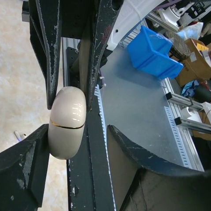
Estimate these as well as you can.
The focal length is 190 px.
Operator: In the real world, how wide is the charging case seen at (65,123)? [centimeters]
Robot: 2.2 centimeters
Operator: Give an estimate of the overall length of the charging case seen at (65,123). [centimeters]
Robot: 4.9 centimeters
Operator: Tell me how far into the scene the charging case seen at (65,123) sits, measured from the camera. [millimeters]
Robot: 112 millimeters
